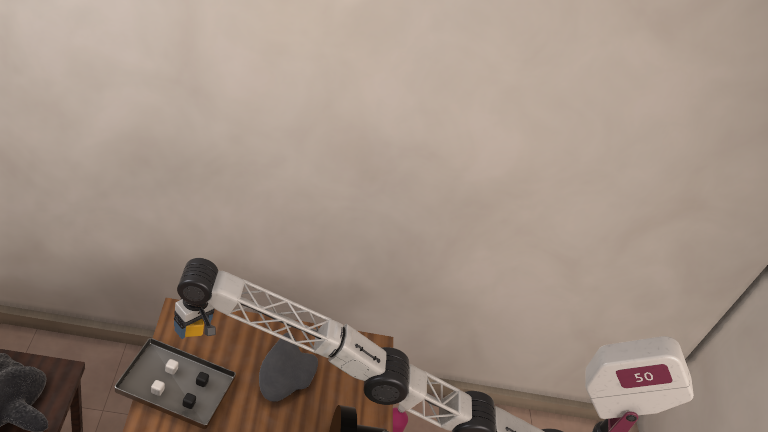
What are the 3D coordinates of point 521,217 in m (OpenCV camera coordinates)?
(0.543, 0.006, 2.866)

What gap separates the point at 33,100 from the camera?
2538 mm

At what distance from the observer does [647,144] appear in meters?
2.620

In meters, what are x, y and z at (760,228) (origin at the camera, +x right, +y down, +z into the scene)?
(1.497, 0.050, 2.884)

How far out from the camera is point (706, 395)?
3275mm

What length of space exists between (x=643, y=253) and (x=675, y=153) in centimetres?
51.4

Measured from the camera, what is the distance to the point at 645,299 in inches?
125.01

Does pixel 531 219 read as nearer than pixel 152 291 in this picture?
Yes

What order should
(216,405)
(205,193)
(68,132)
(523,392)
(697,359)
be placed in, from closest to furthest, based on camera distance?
(216,405)
(68,132)
(205,193)
(697,359)
(523,392)

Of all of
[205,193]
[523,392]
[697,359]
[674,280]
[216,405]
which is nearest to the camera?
[216,405]

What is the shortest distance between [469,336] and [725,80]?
1.567m

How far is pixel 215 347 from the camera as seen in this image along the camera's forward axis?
2.515 metres

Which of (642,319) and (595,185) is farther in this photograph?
(642,319)

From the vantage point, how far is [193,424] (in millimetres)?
2278

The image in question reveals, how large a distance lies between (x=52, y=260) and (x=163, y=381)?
104.7 cm

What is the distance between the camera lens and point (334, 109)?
2542 millimetres

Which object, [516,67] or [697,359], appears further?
[697,359]

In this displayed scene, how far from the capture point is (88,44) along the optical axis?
2388 mm

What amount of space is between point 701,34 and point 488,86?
0.693m

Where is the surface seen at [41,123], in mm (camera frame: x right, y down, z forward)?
(-1229, -332, 2603)

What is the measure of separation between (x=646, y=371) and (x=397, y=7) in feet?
4.284

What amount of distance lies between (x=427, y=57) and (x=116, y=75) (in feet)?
3.465

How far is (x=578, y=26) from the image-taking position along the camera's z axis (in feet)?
7.597
